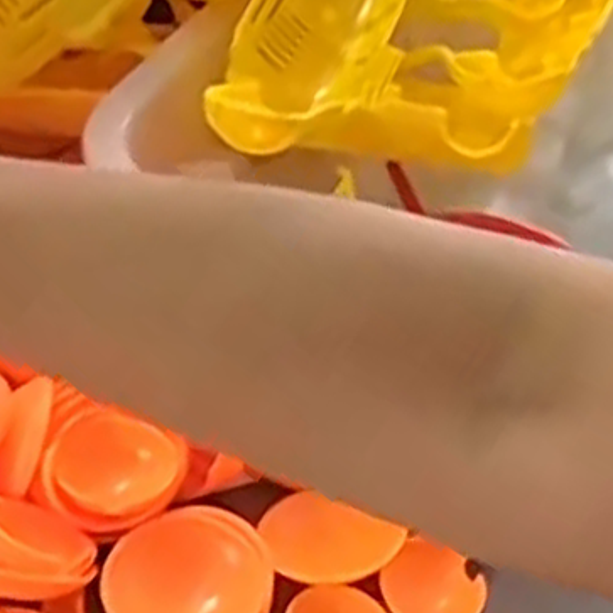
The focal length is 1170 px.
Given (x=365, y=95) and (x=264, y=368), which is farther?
(x=365, y=95)

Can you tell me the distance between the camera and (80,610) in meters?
0.40

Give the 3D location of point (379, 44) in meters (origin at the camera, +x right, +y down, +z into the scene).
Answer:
(0.031, -0.111, 0.505)

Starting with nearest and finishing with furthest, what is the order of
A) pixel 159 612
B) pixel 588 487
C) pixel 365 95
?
pixel 588 487 → pixel 159 612 → pixel 365 95

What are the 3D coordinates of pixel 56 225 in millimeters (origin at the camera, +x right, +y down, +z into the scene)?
(-57, -18, 271)

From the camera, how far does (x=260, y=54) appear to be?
0.51m

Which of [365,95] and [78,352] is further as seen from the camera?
[365,95]

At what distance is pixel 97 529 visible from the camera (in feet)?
1.35

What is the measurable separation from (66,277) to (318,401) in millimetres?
64

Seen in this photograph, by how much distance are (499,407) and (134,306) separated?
0.09 metres

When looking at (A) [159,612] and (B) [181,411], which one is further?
(A) [159,612]

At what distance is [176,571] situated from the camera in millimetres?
403

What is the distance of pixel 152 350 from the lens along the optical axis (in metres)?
0.28

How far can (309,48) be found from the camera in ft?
1.71

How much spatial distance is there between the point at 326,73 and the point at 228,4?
0.05 meters

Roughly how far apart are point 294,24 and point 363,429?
11.54 inches

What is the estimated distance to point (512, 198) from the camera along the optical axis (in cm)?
53.7

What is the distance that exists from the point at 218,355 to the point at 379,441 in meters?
0.04

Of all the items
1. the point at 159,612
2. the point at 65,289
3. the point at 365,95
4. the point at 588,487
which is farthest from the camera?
the point at 365,95

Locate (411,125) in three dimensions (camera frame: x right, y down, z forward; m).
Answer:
(0.043, -0.073, 0.480)

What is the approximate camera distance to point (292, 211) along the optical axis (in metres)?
0.28

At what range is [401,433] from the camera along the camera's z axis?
10.45 inches

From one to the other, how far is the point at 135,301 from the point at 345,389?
0.171 ft
